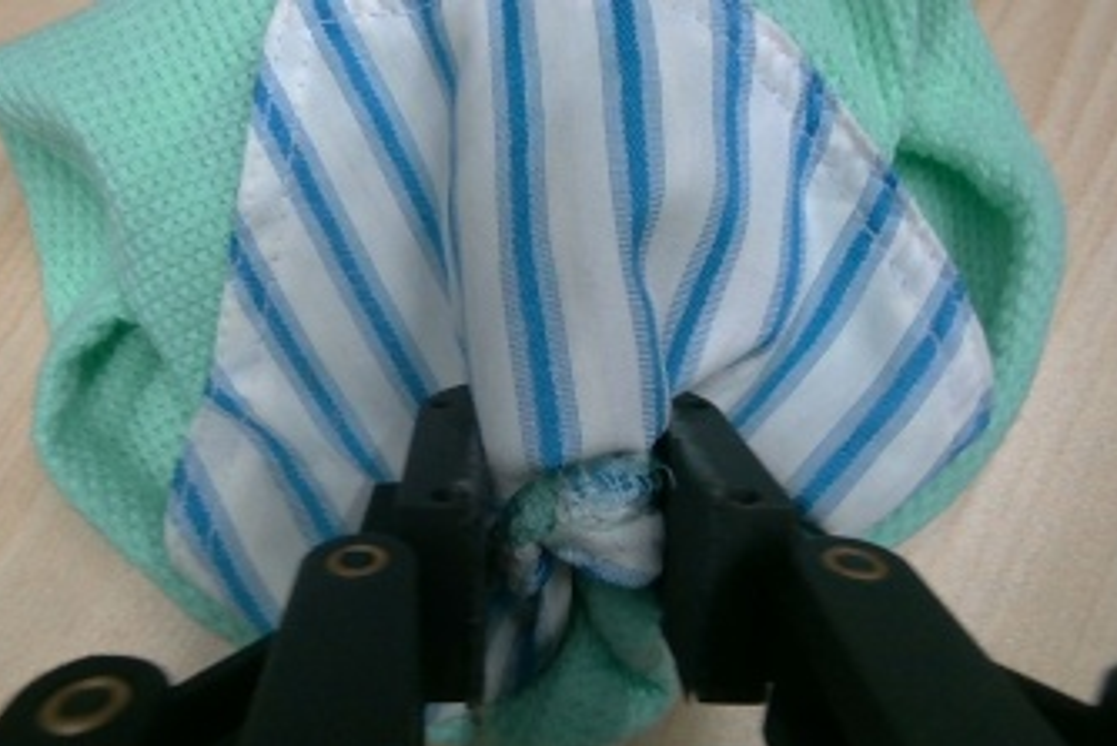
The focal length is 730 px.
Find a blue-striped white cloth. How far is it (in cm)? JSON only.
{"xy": [580, 215], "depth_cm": 8.6}
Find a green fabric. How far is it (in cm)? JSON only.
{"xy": [115, 98], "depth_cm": 9.7}
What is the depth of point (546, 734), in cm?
9.0
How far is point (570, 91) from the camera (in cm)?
8.8
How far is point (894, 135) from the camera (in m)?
0.099
